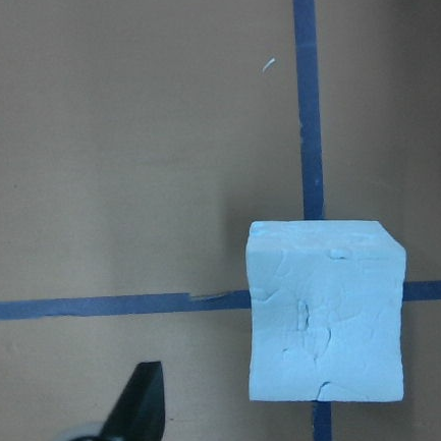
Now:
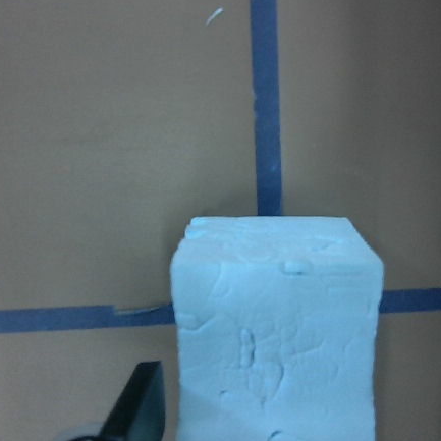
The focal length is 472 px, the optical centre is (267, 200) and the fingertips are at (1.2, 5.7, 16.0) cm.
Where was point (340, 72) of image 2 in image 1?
[369, 105]
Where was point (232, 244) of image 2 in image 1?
[288, 239]
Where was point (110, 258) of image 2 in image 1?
[187, 254]
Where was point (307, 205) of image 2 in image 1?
[344, 211]
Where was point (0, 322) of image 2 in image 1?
[106, 306]
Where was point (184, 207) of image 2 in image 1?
[245, 214]
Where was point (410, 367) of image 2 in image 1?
[434, 346]
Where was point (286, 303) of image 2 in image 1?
[332, 281]
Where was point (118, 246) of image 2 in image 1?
[193, 245]
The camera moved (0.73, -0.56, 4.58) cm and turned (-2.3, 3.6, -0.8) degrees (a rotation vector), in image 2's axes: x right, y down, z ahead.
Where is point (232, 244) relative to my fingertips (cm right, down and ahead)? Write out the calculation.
Same point in image 1: (288, 239)
Lens distortion: small
With the camera's turn undone = (288, 239) rotated by (2.3, -3.6, 0.8) degrees = (258, 220)
Shift in x = 258 - 232 = 26 px
Pixels from centre = 258 - 267 = -9 px
Depth = (focal length · move right - pixels from centre · move ahead) / shift = (472 · 0.73 - (-9) · 4.58) / 26 = (344.56 - (-41.22)) / 26 = 385.78 / 26 = 14.8 cm
Right of the camera = (x - centre x) · depth / focal length = (232 - 267) · 14.8 / 472 = -1.1 cm
Down from the camera = (y - centre y) · depth / focal length = (244 - 200) · 14.8 / 472 = 1.4 cm
From the fingertips = (right, down, depth) - fingertips = (-1.1, 1.4, 14.8) - (1.2, 5.7, 16.0) = (-2.3, -4.3, -1.2) cm
Is that point where the fingertips would close? no
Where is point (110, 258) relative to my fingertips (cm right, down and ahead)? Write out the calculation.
Same point in image 1: (187, 254)
Lens distortion: small
With the camera's turn undone = (187, 254) rotated by (2.3, -3.6, 0.8) degrees = (156, 234)
Shift in x = 156 - 110 = 46 px
Pixels from centre = 156 - 267 = -111 px
Depth = (focal length · move right - pixels from centre · move ahead) / shift = (472 · 0.73 - (-111) · 4.58) / 46 = (344.56 - (-508.38)) / 46 = 852.94 / 46 = 18.5 cm
Right of the camera = (x - centre x) · depth / focal length = (110 - 267) · 18.5 / 472 = -6.2 cm
Down from the camera = (y - centre y) · depth / focal length = (258 - 200) · 18.5 / 472 = 2.3 cm
From the fingertips = (right, down, depth) - fingertips = (-6.2, 2.3, 18.5) - (1.2, 5.7, 16.0) = (-7.4, -3.4, 2.5) cm
Is that point where the fingertips would close? no
